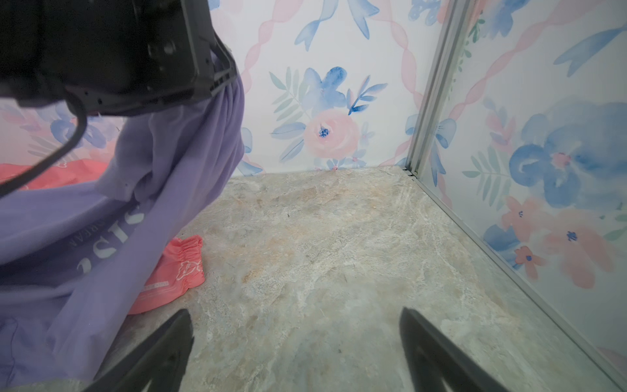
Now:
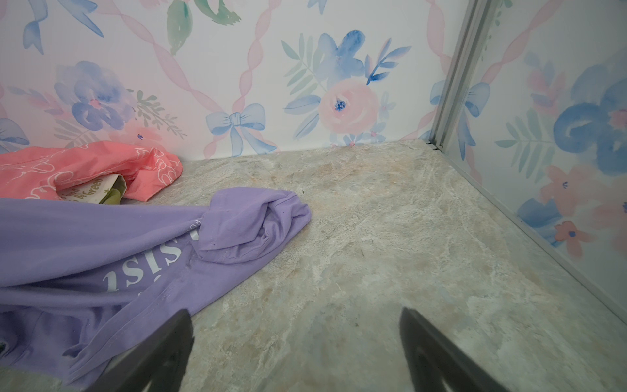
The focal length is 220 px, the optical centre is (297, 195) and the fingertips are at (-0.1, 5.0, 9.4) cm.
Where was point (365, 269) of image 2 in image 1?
[348, 294]
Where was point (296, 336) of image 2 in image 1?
[280, 365]
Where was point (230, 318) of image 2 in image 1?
[213, 348]
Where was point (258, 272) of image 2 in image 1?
[243, 299]
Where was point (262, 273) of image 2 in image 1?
[247, 299]
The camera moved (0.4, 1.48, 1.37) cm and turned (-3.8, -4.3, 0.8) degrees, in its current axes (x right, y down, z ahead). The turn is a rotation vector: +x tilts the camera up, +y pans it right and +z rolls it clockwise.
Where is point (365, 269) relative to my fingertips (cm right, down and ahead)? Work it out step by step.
In image 1: (348, 294)
Lens distortion: small, but non-square pixels can throw off triangulation
Depth by eye: about 28.8 cm
Right of the camera: about 8.9 cm
Down from the camera: about 9.2 cm
From the fingertips = (right, down, depth) - fingertips = (8.9, 9.2, 28.8) - (-0.1, 5.0, 9.4) = (9.0, 4.2, 19.4) cm
Would closing now pinch that exact spot? no
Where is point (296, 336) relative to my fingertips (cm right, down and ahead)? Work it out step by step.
In image 1: (280, 365)
Lens distortion: small
With the camera's turn undone = (280, 365) rotated by (3.8, 4.3, -0.8) degrees = (299, 343)
Disparity in y = 343 - 336 = 7 px, too small to triangulate
Depth by eye: about 23.5 cm
Right of the camera: about -0.1 cm
Down from the camera: about 14.2 cm
From the fingertips = (right, down, depth) - fingertips = (-0.1, 14.2, 23.5) - (-0.1, 5.0, 9.4) = (0.0, 9.2, 14.1) cm
Would closing now pinch that exact spot? no
